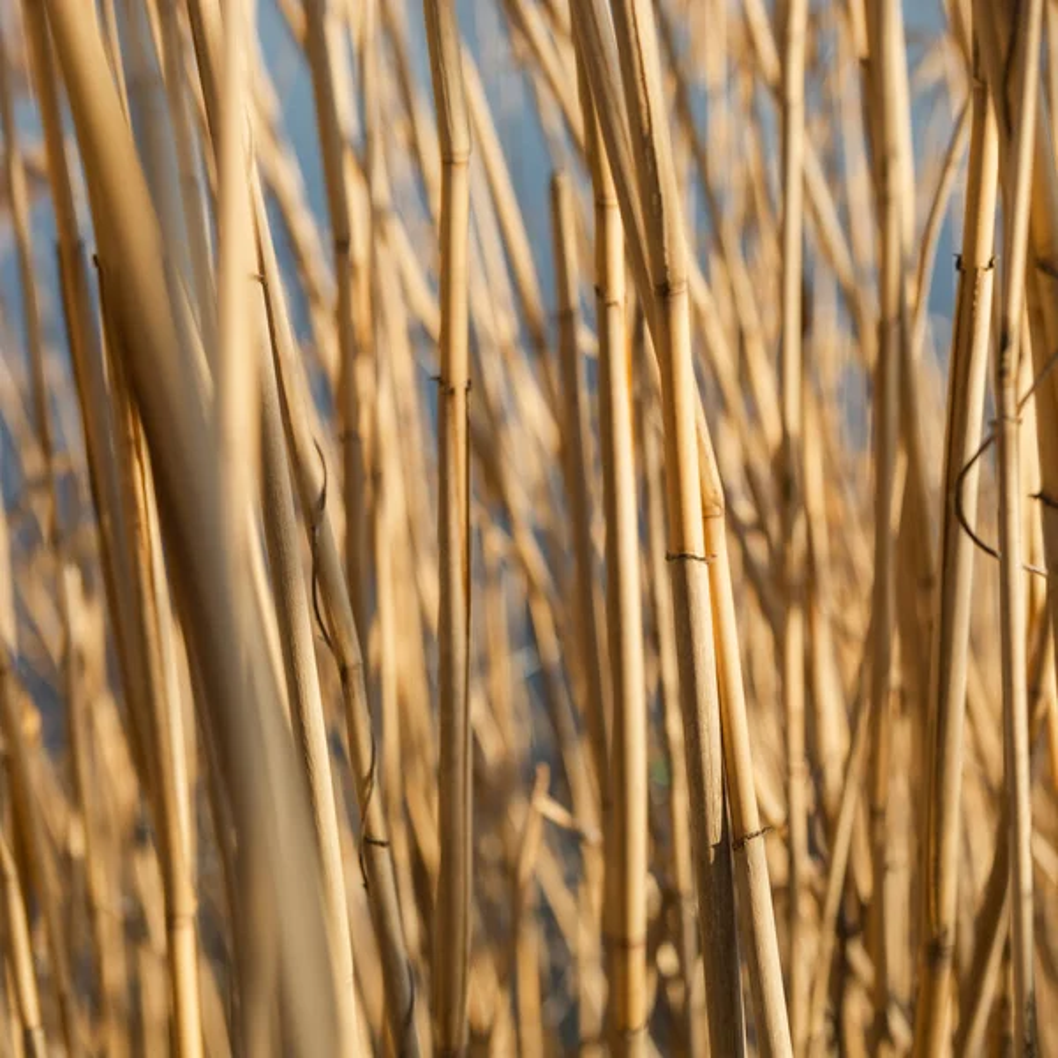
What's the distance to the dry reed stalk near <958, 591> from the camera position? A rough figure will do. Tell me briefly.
Roughly 48 cm.
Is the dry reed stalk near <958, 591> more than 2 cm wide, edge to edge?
No.
